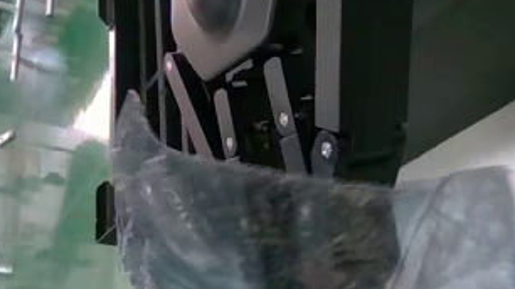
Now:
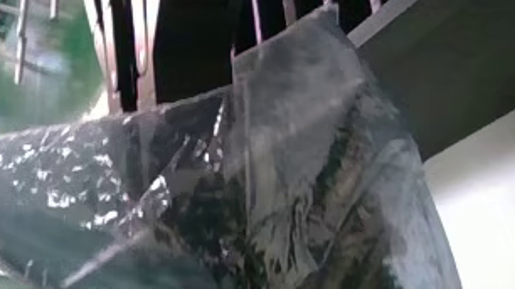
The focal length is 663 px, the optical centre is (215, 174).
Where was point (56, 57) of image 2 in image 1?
[52, 54]
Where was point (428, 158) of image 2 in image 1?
[422, 154]
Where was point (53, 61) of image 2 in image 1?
[49, 57]
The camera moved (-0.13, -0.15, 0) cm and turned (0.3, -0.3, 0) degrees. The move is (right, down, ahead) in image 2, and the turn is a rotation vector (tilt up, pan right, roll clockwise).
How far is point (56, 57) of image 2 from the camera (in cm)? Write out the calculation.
Match in image 1: (52, 54)
Lens distortion: small
Corrected for the turn = (52, 54) rotated by (-0.3, 0.3, 0) degrees = (56, 58)
Parallax in y = 58 - 57 = 1 px, too small to triangulate
Depth by eye: about 466.6 cm
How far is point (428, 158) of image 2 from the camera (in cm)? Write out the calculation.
Match in image 1: (422, 154)
Lens distortion: small
Corrected for the turn = (422, 154) rotated by (-0.3, 0.3, 0) degrees = (426, 157)
Parallax in x = 426 - 428 = -2 px, too small to triangulate
Depth by eye: about 50.9 cm
